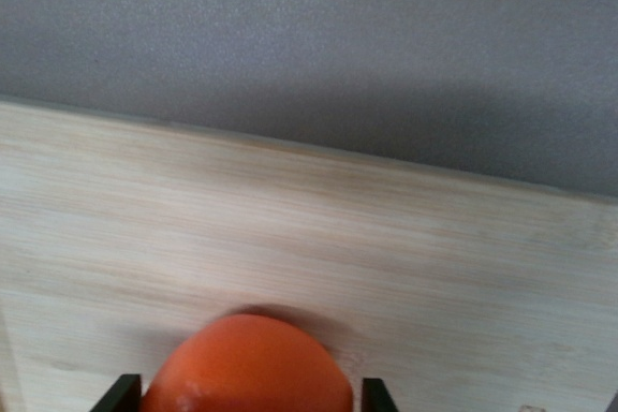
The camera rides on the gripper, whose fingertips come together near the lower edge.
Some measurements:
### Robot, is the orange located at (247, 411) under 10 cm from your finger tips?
Yes.

